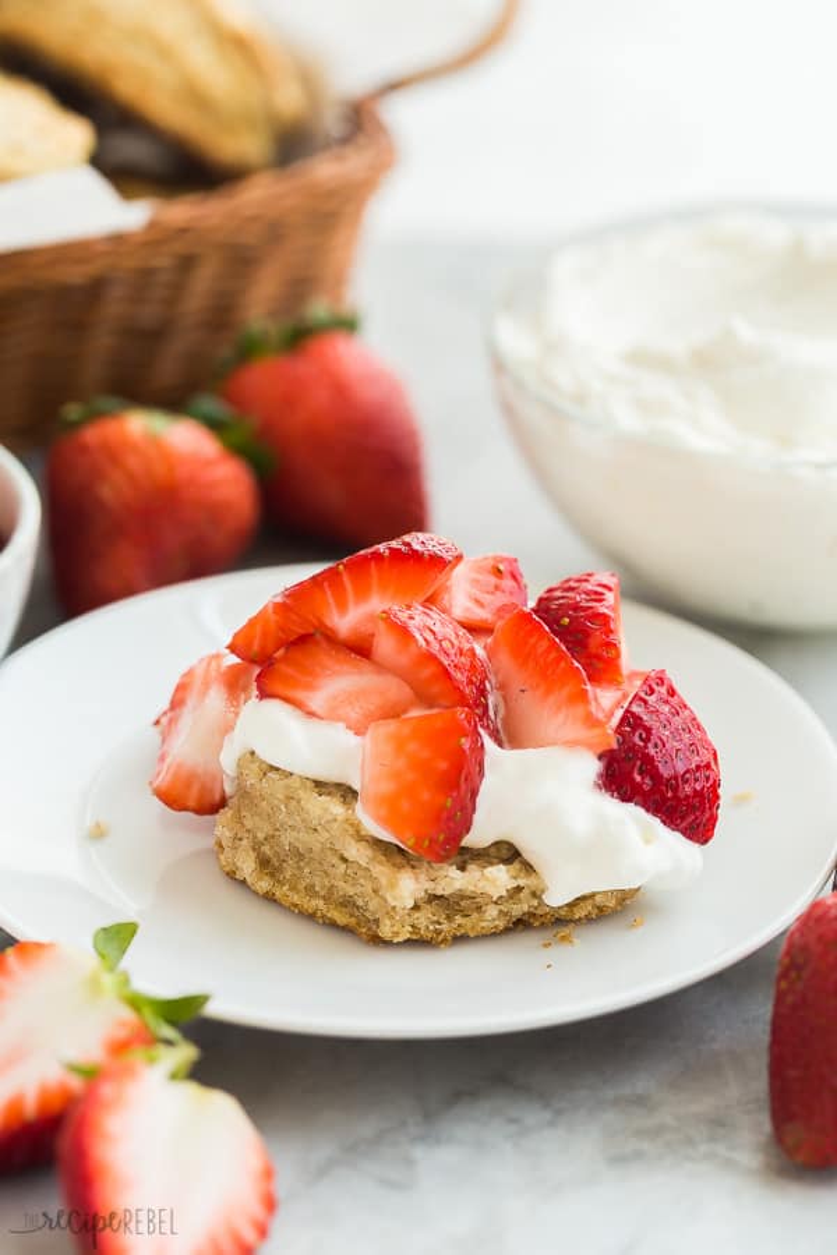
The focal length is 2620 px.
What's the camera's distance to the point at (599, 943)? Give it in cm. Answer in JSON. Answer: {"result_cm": 44}
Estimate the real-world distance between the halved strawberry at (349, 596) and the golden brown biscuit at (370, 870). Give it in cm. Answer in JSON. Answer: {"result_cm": 5}
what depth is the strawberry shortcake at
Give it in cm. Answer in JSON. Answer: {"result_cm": 43}
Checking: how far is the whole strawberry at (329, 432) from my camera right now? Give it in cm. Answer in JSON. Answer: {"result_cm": 60}
